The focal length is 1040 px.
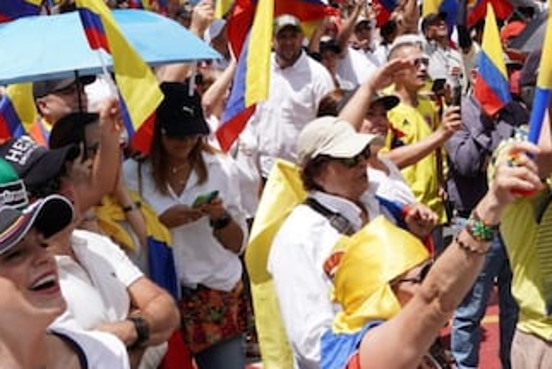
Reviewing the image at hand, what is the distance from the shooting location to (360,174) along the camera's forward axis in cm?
385

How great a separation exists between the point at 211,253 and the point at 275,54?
2793mm

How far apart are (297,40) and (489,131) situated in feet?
5.88

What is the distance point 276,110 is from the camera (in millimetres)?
6998

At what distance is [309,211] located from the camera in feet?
12.3

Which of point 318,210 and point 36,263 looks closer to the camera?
point 36,263

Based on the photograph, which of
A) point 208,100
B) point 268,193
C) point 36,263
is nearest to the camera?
point 36,263

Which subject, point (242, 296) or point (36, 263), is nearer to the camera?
point (36, 263)

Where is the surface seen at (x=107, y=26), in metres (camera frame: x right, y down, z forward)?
(-0.61, -0.58, 3.85)

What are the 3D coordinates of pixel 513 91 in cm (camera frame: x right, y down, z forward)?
(143, -56, 617)

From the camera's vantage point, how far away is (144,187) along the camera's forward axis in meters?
4.63

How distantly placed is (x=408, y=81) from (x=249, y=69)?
1547 millimetres

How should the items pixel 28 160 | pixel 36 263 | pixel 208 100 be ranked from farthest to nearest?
pixel 208 100 > pixel 28 160 > pixel 36 263

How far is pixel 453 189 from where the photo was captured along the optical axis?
6.41 m

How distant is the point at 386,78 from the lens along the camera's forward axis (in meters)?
4.92

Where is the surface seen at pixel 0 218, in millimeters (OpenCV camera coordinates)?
(-628, 75, 2480)

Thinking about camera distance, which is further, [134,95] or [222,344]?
[222,344]

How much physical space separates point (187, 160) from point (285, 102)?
2.44 meters

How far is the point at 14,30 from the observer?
4.17m

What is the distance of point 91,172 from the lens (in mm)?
3655

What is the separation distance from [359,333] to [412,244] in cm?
28

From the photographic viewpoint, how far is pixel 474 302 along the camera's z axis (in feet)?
18.4

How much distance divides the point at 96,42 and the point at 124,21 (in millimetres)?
596
